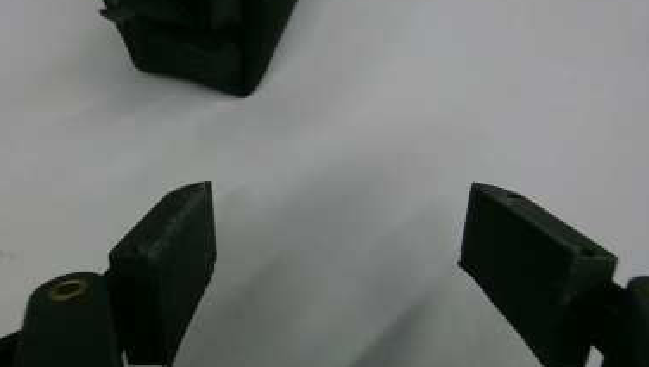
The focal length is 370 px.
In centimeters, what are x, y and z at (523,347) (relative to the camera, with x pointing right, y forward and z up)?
(5.9, 11.4, -4.9)

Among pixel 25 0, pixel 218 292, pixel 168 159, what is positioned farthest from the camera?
pixel 25 0

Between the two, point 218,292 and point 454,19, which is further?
point 454,19

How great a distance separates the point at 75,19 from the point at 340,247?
167mm

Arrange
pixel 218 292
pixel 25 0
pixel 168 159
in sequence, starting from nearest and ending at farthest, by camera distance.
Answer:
1. pixel 218 292
2. pixel 168 159
3. pixel 25 0

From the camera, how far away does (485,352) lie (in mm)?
113

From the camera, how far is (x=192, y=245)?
0.263ft

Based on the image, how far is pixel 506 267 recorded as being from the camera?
83mm

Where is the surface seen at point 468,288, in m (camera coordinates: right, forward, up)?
(0.046, 0.122, -0.034)

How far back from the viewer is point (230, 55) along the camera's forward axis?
137 millimetres

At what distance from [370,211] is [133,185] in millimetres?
86

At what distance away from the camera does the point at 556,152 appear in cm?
15.0

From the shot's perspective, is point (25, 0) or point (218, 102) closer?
point (218, 102)

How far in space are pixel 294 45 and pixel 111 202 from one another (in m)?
0.102

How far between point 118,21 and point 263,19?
0.171ft

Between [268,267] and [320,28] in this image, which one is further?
[320,28]

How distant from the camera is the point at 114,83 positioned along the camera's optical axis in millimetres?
154

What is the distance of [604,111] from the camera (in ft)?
0.528

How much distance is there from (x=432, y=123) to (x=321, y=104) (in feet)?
0.149

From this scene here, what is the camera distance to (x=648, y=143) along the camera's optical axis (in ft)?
0.505

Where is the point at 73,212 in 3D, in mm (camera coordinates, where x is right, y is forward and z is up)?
(-88, 125, -10)

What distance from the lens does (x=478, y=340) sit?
0.114m
